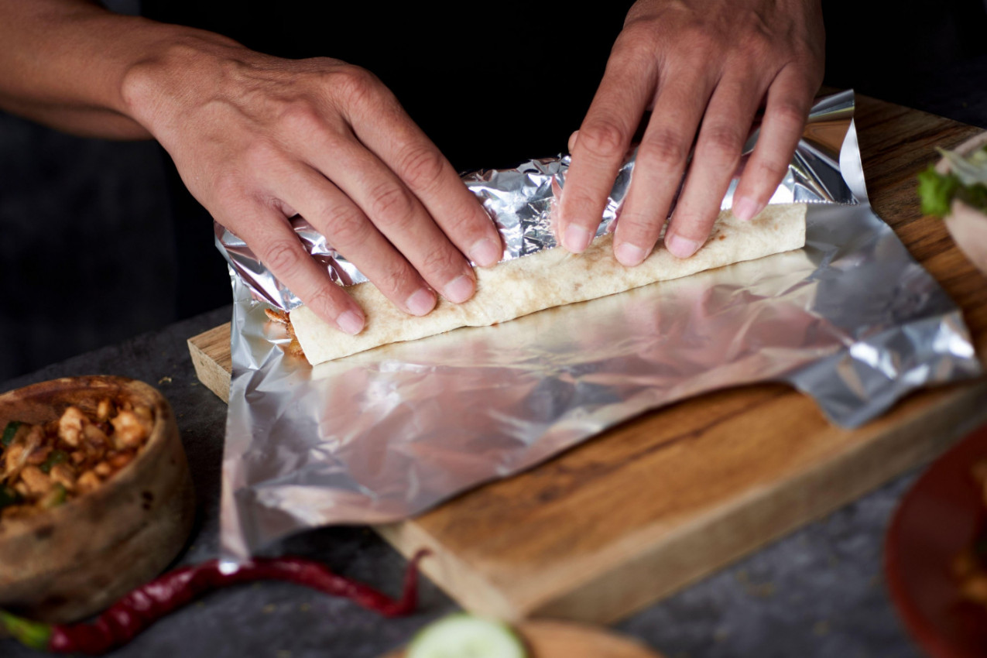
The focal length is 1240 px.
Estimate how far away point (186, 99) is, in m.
0.557
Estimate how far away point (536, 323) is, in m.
0.555
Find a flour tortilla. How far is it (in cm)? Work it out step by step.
Location: (551, 283)
Opposite edges: (298, 338), (803, 224)
Size in the image = √((803 - 298)² + (338 - 224)²) = 518 px
True size ≈ 23.3 cm
Depth = focal length · true size / size in the image = 1240 · 23.3 / 518 = 55.8 cm
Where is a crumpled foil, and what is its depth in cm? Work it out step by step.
Location: (573, 352)
Opposite edges: (229, 441), (922, 269)
Size in the image = √((922 - 229)² + (441 - 269)²) = 714 px
True size ≈ 28.8 cm
Depth = focal length · true size / size in the image = 1240 · 28.8 / 714 = 50.0 cm
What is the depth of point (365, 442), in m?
0.485
